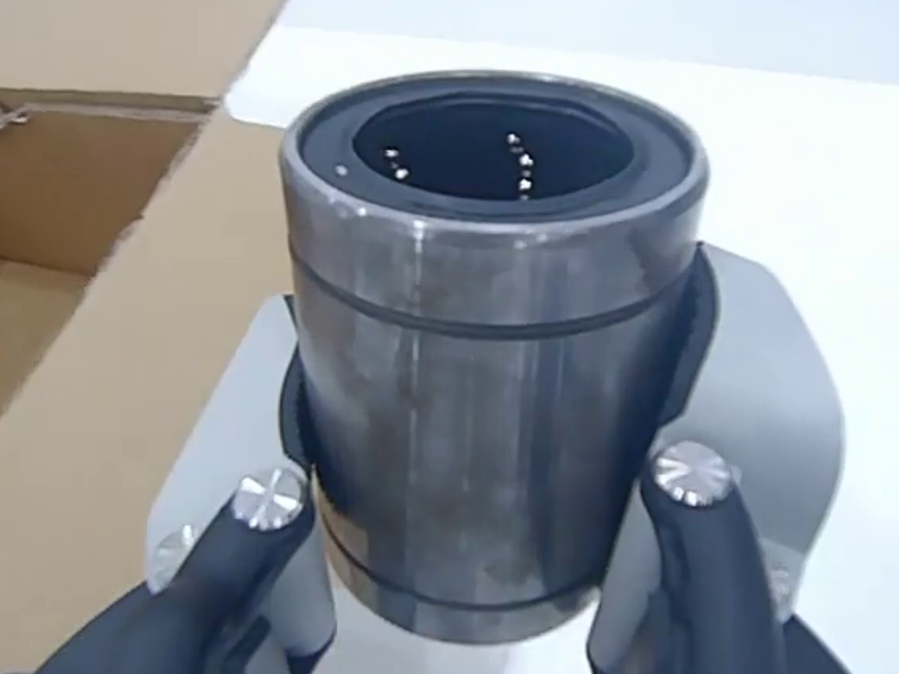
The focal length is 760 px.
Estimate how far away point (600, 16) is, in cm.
160.8
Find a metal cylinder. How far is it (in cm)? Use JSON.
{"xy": [494, 239], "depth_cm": 7.9}
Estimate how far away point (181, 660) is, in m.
0.07
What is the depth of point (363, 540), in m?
0.11
